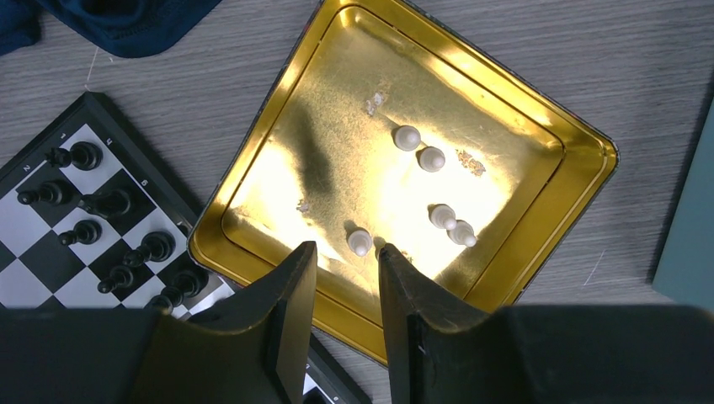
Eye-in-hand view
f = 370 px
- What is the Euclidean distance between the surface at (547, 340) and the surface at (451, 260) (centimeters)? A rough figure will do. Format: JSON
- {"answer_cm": 22}
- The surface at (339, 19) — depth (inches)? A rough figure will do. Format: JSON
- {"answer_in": 9}
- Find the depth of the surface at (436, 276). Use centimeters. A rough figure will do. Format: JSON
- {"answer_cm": 25}
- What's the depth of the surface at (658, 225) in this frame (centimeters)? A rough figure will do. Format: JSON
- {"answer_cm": 24}
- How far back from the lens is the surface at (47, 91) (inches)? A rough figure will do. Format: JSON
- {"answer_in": 9}
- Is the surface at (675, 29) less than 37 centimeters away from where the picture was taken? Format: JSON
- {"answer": true}
